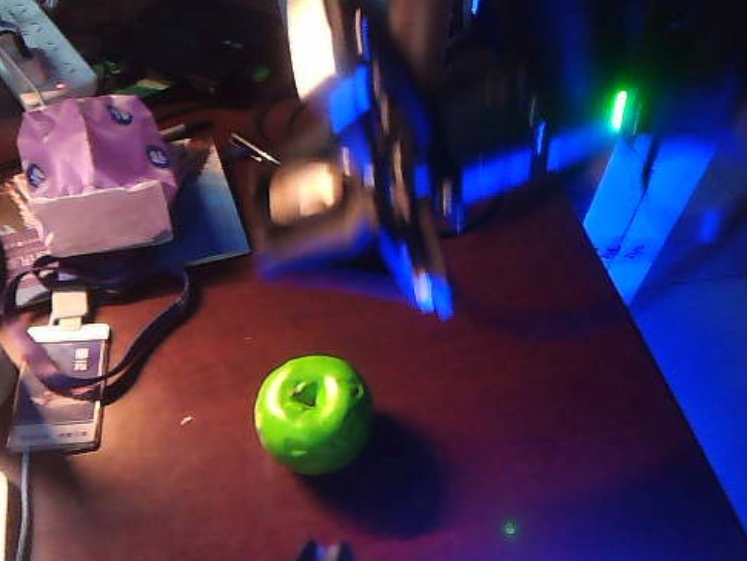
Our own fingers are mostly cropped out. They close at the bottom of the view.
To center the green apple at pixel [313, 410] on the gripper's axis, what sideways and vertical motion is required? Go 0.047 m to the left and 0.224 m down.
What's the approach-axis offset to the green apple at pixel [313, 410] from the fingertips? Still 0.297 m.
